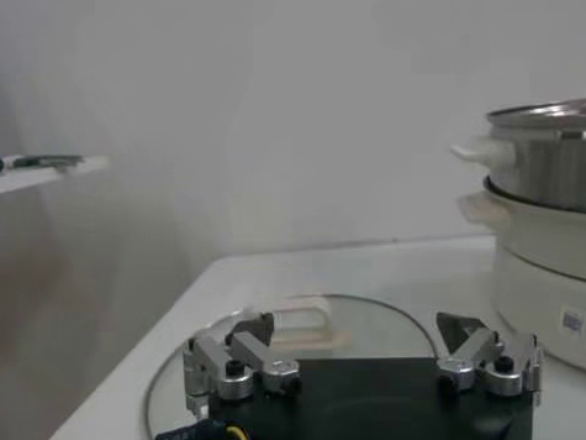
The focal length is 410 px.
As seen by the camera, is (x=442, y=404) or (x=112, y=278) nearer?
(x=442, y=404)

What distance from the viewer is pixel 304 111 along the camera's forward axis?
687 millimetres

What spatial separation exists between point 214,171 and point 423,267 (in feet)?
1.316

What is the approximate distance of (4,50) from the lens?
2.462 feet

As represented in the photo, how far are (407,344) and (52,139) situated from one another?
0.722 m

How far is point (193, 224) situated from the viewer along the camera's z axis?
2.561ft

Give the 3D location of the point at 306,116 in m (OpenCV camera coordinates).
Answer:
(0.024, -0.174, 0.688)

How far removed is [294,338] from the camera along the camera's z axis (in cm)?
40.0

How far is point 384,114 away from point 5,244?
0.778 meters

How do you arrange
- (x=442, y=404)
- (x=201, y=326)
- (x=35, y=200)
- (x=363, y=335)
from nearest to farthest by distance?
1. (x=442, y=404)
2. (x=363, y=335)
3. (x=201, y=326)
4. (x=35, y=200)

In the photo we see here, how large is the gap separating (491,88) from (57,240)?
84.5cm

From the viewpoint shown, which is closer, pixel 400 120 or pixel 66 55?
pixel 400 120

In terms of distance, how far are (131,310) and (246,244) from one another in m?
0.290

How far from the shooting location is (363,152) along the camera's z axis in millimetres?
688

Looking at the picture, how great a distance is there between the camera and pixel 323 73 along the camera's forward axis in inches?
26.12

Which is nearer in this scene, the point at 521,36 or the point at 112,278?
the point at 521,36

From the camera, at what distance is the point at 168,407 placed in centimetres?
38.2

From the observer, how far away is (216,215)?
0.768m

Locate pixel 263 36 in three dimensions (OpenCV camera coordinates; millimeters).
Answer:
(-47, -296, 665)

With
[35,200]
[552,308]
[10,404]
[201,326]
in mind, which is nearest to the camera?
[552,308]

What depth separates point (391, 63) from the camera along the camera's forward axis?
0.639m

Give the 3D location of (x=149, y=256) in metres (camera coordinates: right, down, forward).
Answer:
(-0.274, 0.070, 0.815)

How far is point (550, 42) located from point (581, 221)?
441mm
